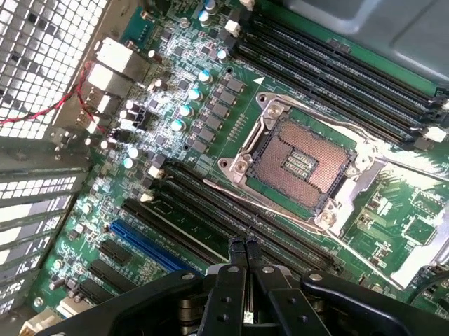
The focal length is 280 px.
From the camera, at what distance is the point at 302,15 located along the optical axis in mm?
195

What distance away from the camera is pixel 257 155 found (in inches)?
7.83

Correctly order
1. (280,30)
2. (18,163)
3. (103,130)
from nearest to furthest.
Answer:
(18,163) → (280,30) → (103,130)

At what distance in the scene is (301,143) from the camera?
0.639 ft

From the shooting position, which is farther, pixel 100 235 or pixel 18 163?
pixel 100 235

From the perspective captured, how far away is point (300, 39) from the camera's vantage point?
0.624 ft

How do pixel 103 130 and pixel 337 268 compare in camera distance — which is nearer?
pixel 337 268

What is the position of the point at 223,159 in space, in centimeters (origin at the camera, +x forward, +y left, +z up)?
(20.6, 0.0, 0.9)

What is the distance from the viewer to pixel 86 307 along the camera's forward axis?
228mm

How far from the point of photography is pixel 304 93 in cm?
19.0

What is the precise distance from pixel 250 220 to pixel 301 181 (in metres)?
0.046

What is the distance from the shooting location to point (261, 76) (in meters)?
0.201

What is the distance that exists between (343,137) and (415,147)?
0.043 meters

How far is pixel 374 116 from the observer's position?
186mm

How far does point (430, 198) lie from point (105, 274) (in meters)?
0.247

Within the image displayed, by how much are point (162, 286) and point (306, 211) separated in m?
0.131

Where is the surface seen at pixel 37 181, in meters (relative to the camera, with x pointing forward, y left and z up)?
(0.182, 0.124, -0.007)
